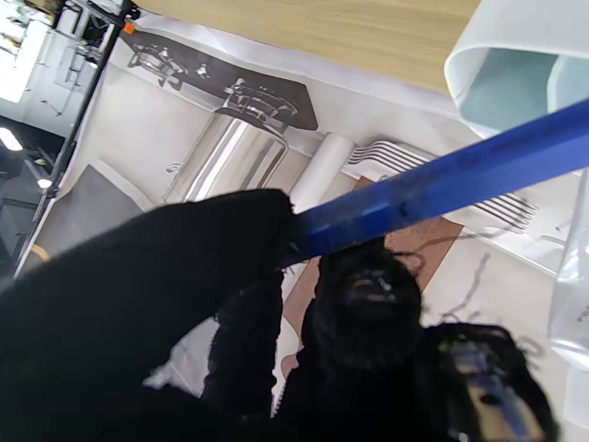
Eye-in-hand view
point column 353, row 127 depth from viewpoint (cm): 55.2
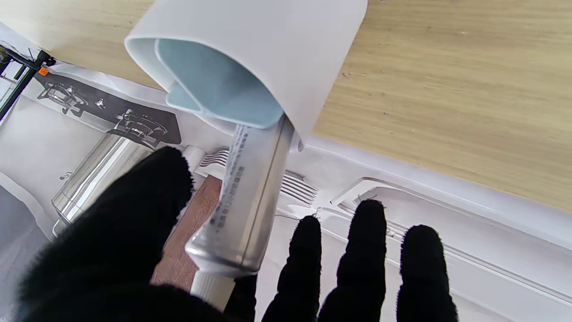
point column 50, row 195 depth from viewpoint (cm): 65.8
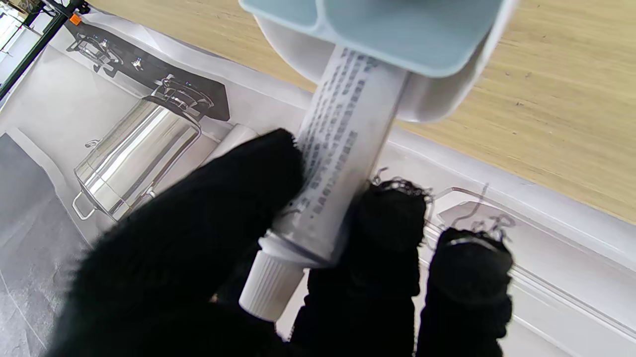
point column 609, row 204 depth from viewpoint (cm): 25.5
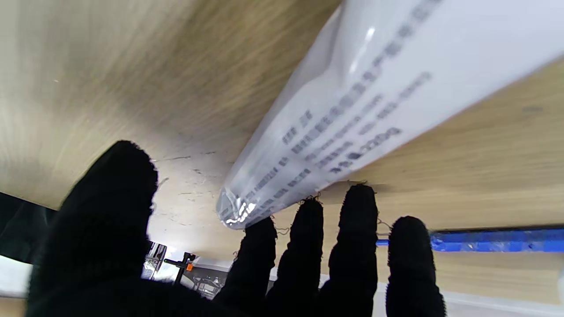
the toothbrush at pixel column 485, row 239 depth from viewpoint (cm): 15.6
